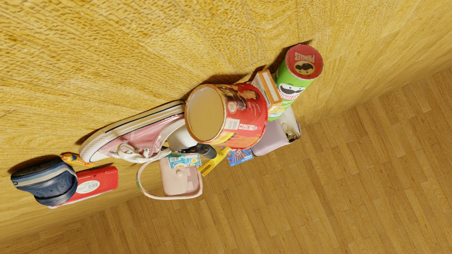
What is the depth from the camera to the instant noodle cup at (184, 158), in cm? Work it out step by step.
Opposite edges: (168, 159), (199, 156)
Real size across the view ≈ 11.2 cm
Apparent size = √((199 − 168)² + (159 − 156)²) = 31 px
Focal length ≈ 320 px
Distance = focal length × real size ÷ apparent size = 320 × 11.2 ÷ 31 = 115.6 cm
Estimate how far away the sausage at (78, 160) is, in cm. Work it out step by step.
Opposite edges: (61, 156), (94, 162)
Real size across the view ≈ 7.9 cm
Apparent size = √((94 − 61)² + (162 − 156)²) = 34 px
Distance = focal length × real size ÷ apparent size = 320 × 7.9 ÷ 34 = 74.4 cm
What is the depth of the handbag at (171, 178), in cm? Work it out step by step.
Opposite edges: (136, 179), (201, 177)
Real size across the view ≈ 24.0 cm
Apparent size = √((201 − 136)² + (179 − 177)²) = 65 px
Distance = focal length × real size ÷ apparent size = 320 × 24.0 ÷ 65 = 118.2 cm
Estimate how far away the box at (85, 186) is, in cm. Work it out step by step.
Opposite edges: (48, 206), (118, 184)
Real size across the view ≈ 21.9 cm
Apparent size = √((118 − 48)² + (206 − 184)²) = 73 px
Distance = focal length × real size ÷ apparent size = 320 × 21.9 ÷ 73 = 96.0 cm
